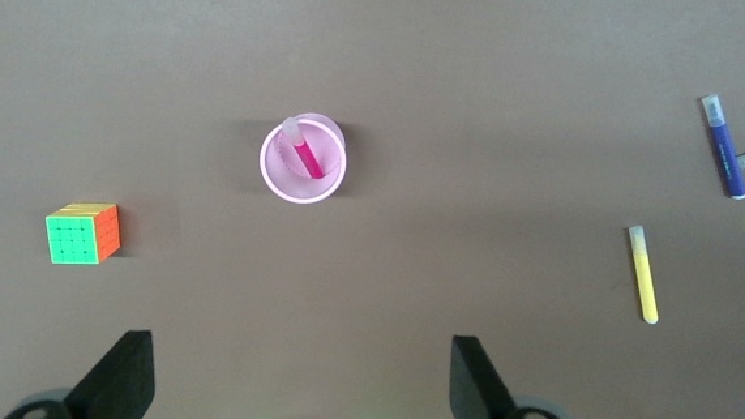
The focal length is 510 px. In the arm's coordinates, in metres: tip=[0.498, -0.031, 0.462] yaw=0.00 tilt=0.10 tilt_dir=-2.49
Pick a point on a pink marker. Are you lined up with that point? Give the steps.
Pink marker: at (291, 127)
Spot straight below the gripper: (354, 170)
Offset right in the picture ≈ -0.059 m
Offset up in the picture ≈ 0.060 m
Picture right, in the arm's axes = (cos(yaw), sin(yaw)) = (cos(0.00), sin(0.00)) = (1.000, 0.000)
Picture up, in the arm's axes = (-sin(yaw), cos(yaw)) = (0.000, 1.000)
Move = offset right × picture right + offset up × picture up = -0.059 × (1.000, 0.000) + 0.060 × (0.000, 1.000) = (-0.059, 0.060) m
New position = tip + move = (0.498, -0.031) + (-0.059, 0.060) = (0.439, 0.029) m
Distance to move = √((-0.059)² + 0.060²) = 0.084 m
Lined up (within 0.02 m)? 0.084 ≥ 0.02, so no
